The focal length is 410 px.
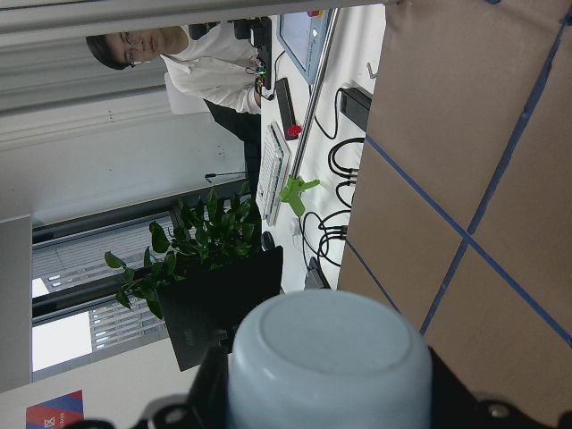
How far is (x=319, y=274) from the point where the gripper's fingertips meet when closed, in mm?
1006

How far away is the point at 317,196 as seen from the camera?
1.060 metres

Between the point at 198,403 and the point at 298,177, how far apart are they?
2.839 ft

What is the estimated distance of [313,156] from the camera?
3.339ft

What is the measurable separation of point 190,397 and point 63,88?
343.9 centimetres

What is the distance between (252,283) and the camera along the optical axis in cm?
104.5

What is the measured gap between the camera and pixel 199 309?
40.34 inches

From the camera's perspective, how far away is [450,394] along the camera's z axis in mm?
117

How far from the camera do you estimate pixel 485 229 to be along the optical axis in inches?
18.55

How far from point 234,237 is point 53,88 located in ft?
5.593

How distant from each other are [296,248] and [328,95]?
58.4 cm

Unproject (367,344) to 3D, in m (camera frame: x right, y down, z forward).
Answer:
(0.022, 0.039, 0.121)

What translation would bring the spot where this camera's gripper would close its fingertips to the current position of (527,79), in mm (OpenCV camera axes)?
(206, -181, 217)

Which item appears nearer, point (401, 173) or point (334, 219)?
point (401, 173)

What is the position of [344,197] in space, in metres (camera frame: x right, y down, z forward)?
(0.114, -0.032, 0.878)

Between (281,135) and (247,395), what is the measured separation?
1.093 metres

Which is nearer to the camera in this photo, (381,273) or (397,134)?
(397,134)

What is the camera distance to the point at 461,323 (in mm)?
554

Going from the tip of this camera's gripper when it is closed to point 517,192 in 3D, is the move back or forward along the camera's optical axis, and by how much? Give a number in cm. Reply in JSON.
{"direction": "forward", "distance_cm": 25.8}

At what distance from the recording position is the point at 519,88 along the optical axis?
38.6 cm

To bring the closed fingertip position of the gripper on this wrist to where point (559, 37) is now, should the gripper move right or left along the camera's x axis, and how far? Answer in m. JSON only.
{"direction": "right", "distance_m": 0.212}

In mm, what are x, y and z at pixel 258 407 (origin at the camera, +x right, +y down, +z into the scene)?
(-9, 52, 110)

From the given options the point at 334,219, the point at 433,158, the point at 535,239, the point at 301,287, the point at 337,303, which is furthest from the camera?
the point at 301,287

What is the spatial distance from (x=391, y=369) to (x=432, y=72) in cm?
44.8

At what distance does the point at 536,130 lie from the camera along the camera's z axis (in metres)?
0.382

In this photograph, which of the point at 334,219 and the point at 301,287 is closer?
the point at 334,219

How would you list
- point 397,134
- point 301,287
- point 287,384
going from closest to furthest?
point 287,384
point 397,134
point 301,287
